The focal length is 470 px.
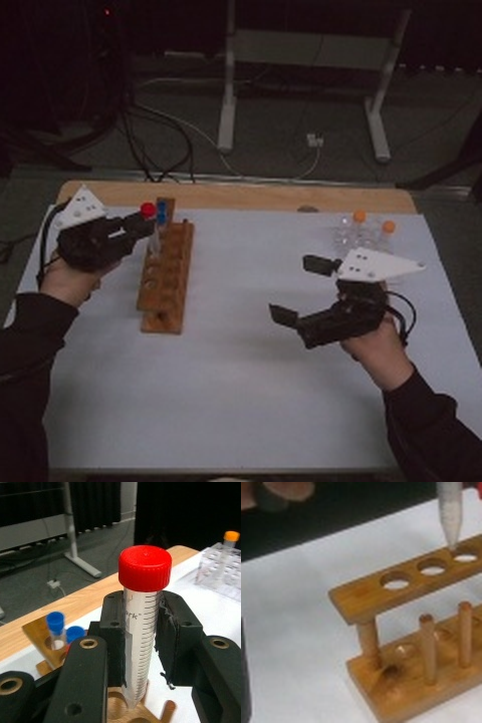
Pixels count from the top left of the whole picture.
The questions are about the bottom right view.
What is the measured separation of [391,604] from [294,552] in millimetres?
269

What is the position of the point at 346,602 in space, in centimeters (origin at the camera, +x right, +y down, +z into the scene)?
(-0.9, 0.0, 31.9)

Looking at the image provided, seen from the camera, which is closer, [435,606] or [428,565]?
[428,565]

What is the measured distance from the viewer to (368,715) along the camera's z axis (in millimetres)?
348

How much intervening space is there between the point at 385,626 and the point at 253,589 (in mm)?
160

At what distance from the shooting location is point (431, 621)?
30.8 cm

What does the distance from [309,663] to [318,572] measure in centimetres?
14.2

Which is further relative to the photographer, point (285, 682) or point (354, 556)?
point (354, 556)

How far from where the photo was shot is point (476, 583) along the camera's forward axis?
1.503 feet

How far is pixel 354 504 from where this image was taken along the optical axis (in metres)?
0.929

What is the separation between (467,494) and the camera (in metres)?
0.625

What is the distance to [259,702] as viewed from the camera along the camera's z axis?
378 mm

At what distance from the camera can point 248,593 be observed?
504 mm

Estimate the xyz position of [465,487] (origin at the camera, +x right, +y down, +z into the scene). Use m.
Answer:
(0.340, -0.373, 1.498)

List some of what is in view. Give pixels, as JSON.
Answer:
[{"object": "wooden tube rack", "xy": [480, 615]}]

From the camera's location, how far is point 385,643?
40.8cm

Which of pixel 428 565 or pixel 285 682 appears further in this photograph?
pixel 285 682

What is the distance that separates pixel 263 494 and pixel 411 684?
0.171 metres
